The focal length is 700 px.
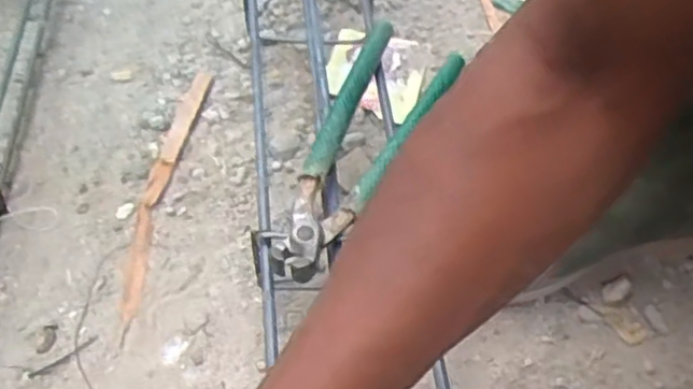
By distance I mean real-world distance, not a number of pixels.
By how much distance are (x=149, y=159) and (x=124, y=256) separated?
0.330 feet

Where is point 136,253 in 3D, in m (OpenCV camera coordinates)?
(-0.167, 0.046, 0.557)

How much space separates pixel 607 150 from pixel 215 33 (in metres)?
0.518

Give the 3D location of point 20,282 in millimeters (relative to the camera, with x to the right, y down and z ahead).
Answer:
(-248, 67, 536)

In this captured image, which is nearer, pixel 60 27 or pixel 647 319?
pixel 647 319

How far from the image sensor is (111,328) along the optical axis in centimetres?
51.9

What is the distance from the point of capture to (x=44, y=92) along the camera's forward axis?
651 mm

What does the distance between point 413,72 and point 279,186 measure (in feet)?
0.603

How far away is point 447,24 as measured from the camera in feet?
2.426

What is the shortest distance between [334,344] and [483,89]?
0.121 m

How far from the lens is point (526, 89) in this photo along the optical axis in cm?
28.2

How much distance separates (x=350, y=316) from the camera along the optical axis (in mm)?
281

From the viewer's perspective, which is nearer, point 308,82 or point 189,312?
point 189,312

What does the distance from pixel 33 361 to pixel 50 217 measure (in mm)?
126

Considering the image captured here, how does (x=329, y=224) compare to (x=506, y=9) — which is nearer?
(x=329, y=224)

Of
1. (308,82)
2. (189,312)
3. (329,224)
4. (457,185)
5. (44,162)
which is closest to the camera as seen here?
(457,185)

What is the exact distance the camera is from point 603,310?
21.10 inches

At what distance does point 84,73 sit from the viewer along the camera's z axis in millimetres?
678

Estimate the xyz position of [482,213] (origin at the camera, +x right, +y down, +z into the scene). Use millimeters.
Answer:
(55, 8, 283)

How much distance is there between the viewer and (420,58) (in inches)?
27.74

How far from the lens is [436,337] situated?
297 mm

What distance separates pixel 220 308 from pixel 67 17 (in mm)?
393

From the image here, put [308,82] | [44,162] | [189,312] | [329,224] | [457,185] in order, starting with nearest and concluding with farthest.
1. [457,185]
2. [329,224]
3. [189,312]
4. [44,162]
5. [308,82]
